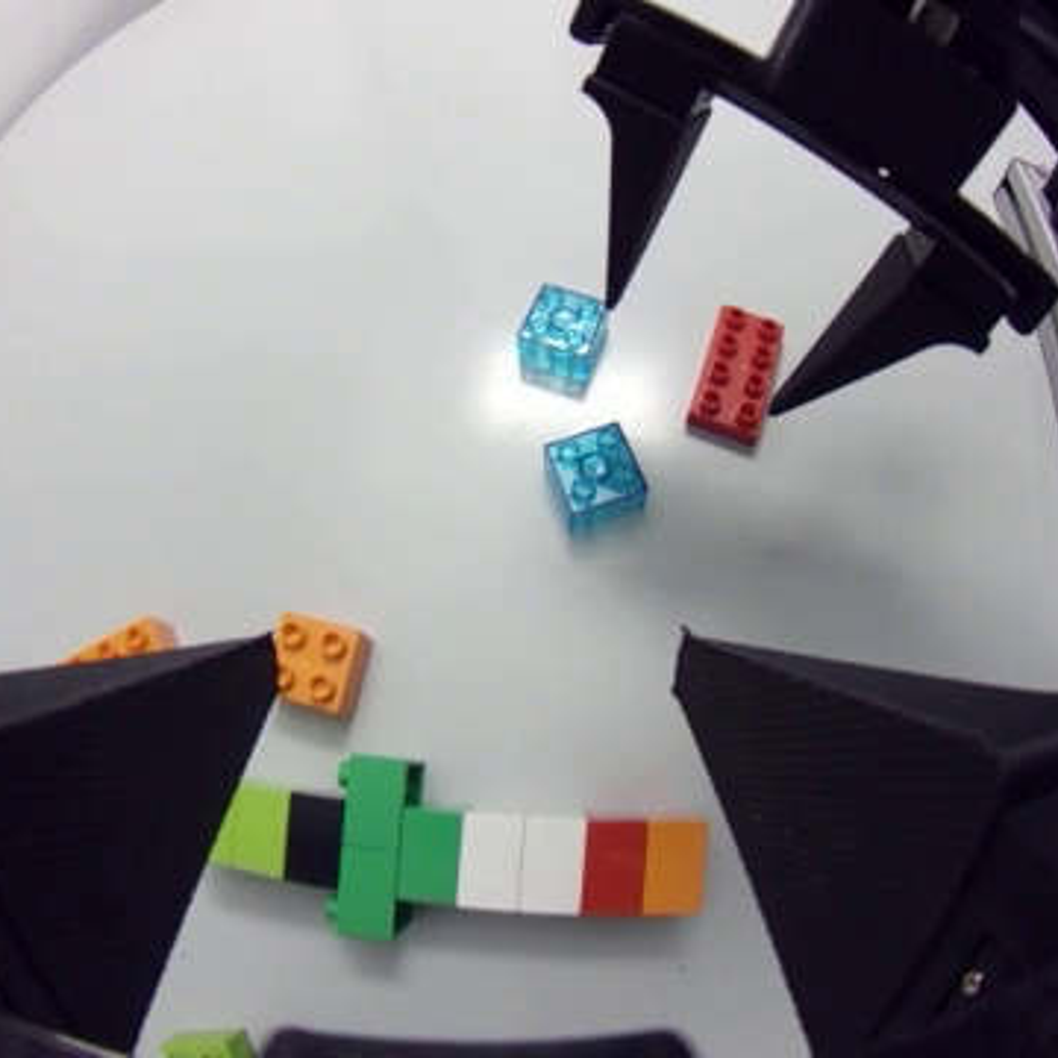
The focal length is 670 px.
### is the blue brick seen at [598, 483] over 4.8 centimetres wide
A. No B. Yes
A. No

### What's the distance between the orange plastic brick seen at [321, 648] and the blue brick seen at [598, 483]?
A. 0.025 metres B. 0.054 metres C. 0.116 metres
C. 0.116 metres

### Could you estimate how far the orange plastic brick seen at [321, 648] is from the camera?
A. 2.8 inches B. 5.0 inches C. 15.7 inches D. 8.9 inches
D. 8.9 inches

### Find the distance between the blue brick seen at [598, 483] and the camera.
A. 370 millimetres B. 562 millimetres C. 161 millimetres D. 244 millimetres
D. 244 millimetres

